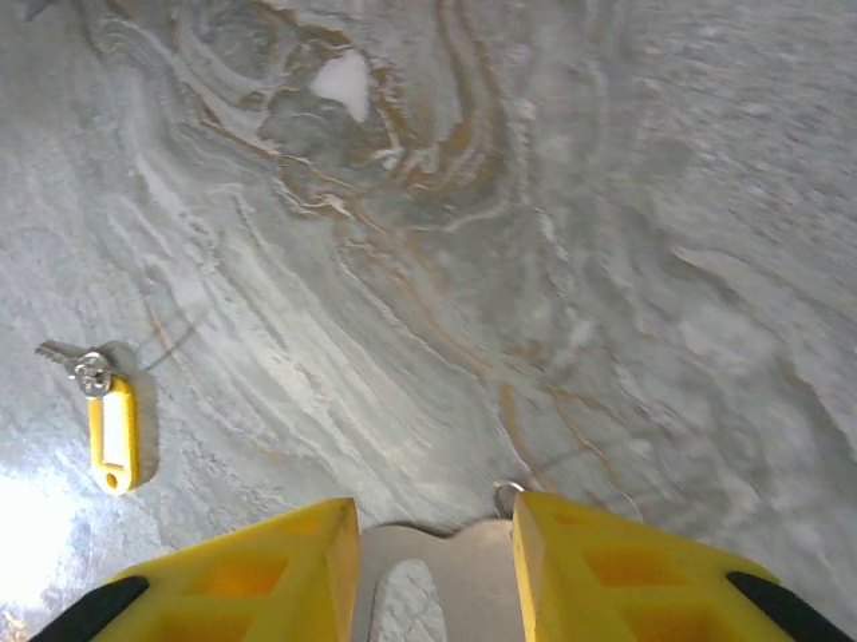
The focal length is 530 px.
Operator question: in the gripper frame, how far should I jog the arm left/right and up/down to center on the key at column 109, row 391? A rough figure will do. 12 centimeters to the left and 4 centimeters down.
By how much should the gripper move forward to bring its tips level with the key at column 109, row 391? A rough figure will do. 10 centimeters.
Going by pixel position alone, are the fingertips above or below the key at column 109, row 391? Below.
